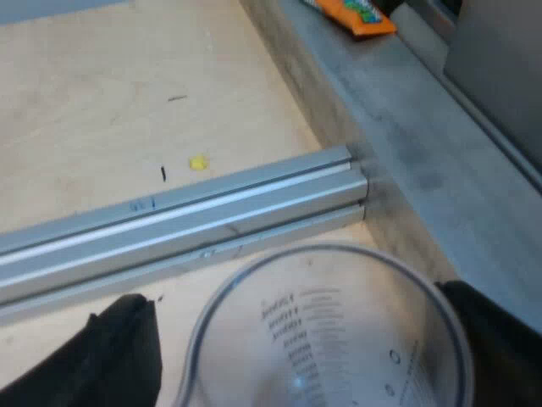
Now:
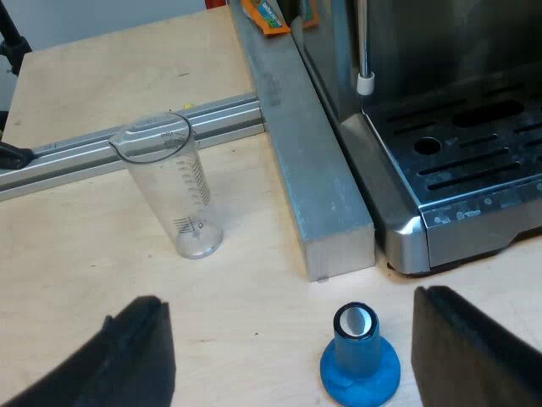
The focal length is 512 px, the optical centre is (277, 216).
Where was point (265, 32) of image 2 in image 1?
[356, 31]
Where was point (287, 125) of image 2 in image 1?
[481, 242]
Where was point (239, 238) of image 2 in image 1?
out of view
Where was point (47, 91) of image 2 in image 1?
out of view
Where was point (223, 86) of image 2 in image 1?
[254, 122]
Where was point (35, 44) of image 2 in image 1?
out of view
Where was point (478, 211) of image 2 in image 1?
out of view
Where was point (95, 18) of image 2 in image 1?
out of view
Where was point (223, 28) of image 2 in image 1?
[232, 19]
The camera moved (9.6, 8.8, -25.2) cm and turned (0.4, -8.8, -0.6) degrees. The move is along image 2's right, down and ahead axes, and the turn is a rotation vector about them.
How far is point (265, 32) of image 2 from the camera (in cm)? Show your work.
Match in image 1: (356, 31)
Lens distortion: small
Without the rotation = (356, 31) rotated by (-0.4, 8.8, 0.6) degrees = (441, 30)
Parallax in x = 441 − 265 = 176 px
Pixels from centre = 441 − 277 = 164 px
Depth = (focal length × move right − pixels from centre × move ahead) / parallax = (512 × 9.6 − 164 × (-25.2)) / 176 = (4915.2 − (-4132.8)) / 176 = 9048 / 176 = 51.4 cm
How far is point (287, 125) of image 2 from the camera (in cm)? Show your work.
Match in image 1: (481, 242)
Lens distortion: small
Without the rotation = (481, 242) rotated by (-0.4, 8.8, 0.6) degrees = (579, 251)
Parallax in x = 579 − 287 = 292 px
Pixels from centre = 579 − 277 = 302 px
Depth = (focal length × move right − pixels from centre × move ahead) / parallax = (512 × 9.6 − 302 × (-25.2)) / 292 = (4915.2 − (-7610.4)) / 292 = 12525.6 / 292 = 42.9 cm
